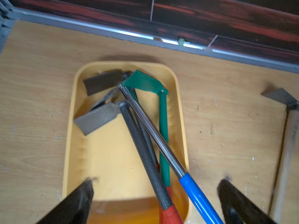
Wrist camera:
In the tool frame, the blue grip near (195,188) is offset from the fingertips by 82 mm right, 155 mm down and 105 mm forward.
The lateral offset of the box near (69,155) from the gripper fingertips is 163 mm left.
